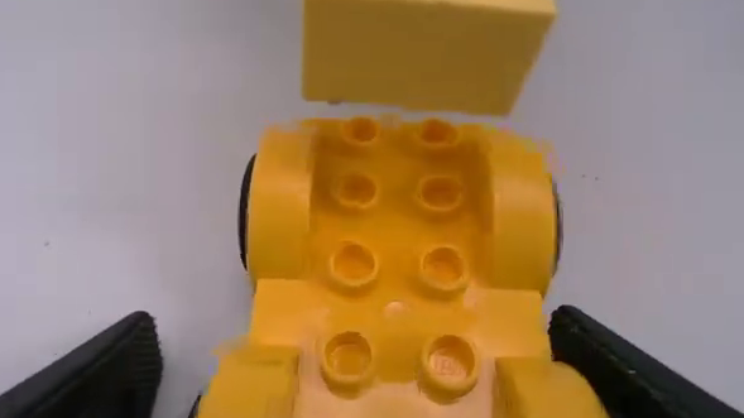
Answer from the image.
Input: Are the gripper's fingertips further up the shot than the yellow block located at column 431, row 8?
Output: No.
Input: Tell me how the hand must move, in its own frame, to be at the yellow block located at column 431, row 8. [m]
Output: Right 0.01 meters, up 0.06 meters, back 0.01 meters.
